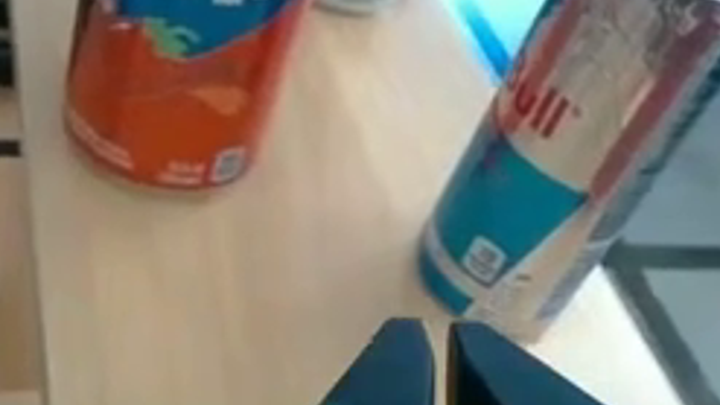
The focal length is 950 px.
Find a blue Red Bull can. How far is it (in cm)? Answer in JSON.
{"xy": [660, 1], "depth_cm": 22.2}
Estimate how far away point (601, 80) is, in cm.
23.7
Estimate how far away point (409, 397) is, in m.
0.083
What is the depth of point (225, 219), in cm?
30.0
